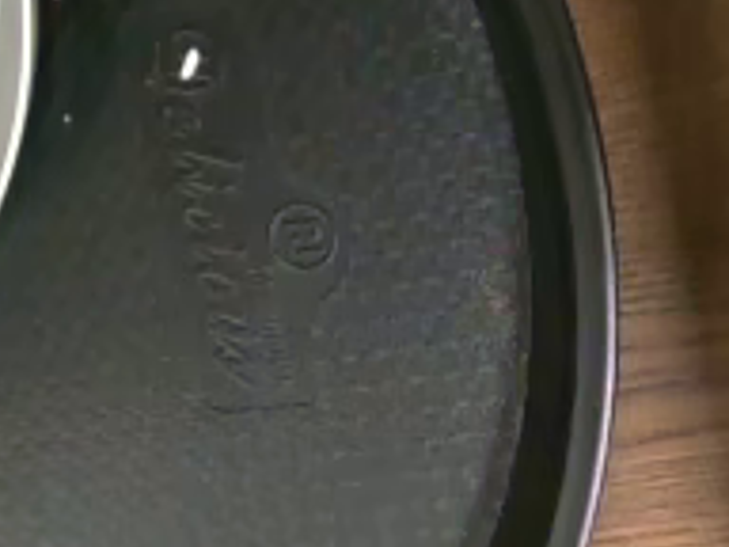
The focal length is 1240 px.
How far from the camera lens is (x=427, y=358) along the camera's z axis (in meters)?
0.25

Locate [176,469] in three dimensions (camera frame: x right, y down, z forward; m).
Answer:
(-0.040, 0.041, 0.267)

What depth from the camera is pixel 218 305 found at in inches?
9.98

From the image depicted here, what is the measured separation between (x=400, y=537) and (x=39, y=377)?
0.08m

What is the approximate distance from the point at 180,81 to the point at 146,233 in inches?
1.29

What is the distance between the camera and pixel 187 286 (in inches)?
9.98

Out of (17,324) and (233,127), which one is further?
(17,324)

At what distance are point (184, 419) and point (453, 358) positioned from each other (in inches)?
2.34

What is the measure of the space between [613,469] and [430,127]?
78 millimetres

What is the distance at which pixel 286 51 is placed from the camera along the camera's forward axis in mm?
235

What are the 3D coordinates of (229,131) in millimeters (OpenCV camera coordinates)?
(-27, -28, 242)

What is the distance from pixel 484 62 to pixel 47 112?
3.52 inches

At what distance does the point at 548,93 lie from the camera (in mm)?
214

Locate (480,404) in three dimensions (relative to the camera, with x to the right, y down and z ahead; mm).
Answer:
(22, 25, 248)

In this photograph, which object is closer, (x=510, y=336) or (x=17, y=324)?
(x=510, y=336)

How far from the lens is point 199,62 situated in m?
0.24

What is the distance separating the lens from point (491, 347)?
24.4 centimetres

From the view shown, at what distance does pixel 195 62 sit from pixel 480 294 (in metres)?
0.07

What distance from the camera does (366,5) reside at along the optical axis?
0.752ft

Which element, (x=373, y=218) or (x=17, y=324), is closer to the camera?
(x=373, y=218)

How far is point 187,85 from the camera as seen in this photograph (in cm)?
24.0
